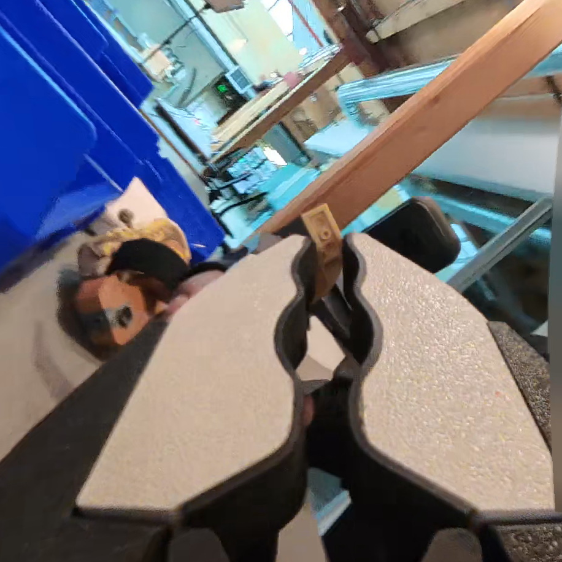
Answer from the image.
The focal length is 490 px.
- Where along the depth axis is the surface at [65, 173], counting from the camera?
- 8 in.
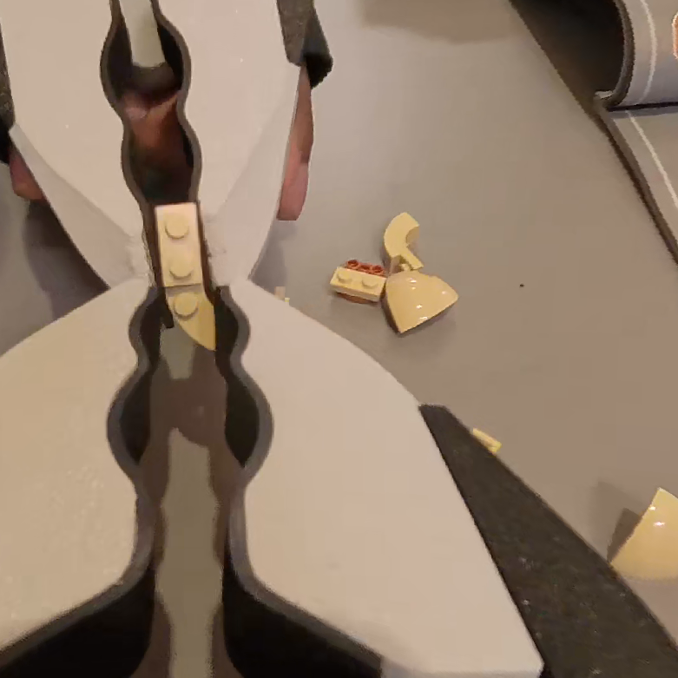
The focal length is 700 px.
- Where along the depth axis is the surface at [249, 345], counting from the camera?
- 4 in.
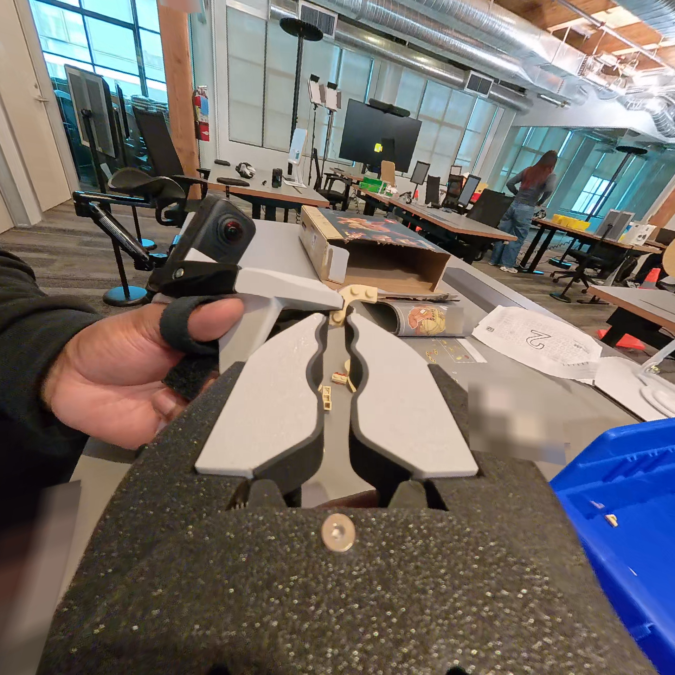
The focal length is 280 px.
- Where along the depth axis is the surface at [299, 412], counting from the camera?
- 3 in.
